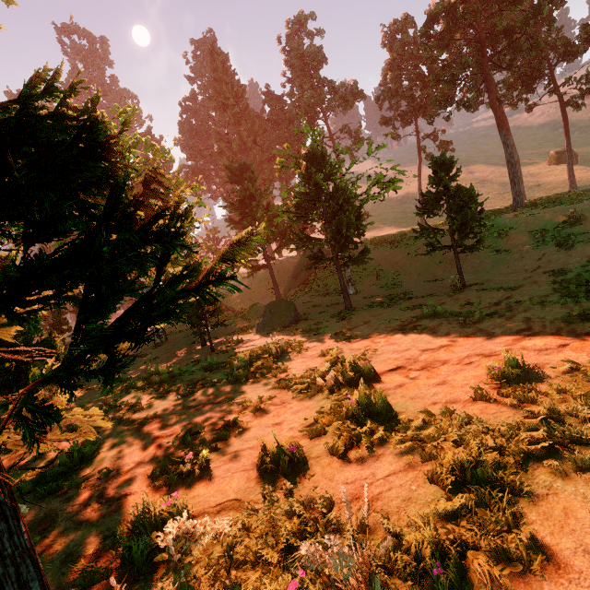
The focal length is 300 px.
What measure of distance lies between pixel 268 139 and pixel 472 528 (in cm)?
4747

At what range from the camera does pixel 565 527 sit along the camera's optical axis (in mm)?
2283

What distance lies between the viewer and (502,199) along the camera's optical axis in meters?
41.9

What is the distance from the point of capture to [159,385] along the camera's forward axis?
9.84m

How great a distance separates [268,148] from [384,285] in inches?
1271

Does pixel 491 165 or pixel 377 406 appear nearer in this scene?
pixel 377 406

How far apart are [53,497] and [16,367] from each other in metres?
3.19

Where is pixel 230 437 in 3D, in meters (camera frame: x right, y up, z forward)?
(-1.15, -2.55, 5.28)

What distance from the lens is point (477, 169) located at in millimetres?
59219

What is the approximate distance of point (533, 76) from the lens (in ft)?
110

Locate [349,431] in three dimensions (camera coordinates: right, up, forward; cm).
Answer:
(81, -203, 437)

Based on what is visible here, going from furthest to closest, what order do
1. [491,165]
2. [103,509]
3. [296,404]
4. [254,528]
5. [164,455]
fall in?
[491,165] > [296,404] > [164,455] > [103,509] > [254,528]

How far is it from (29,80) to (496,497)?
4.81 m

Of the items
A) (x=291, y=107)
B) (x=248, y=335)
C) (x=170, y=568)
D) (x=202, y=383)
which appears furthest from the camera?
(x=291, y=107)

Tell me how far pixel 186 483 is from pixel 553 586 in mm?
4044

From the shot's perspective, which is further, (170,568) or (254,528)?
(254,528)

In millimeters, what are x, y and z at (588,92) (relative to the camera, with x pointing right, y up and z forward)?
(29719, 20482, 29859)

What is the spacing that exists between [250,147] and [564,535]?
4725 cm

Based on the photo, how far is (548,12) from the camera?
1233 inches

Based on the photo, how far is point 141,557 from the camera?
3.05 meters

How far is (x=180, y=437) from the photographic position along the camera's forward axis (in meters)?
5.76

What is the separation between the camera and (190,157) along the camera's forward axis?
4747 centimetres

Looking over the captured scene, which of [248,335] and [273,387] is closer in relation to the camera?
[273,387]
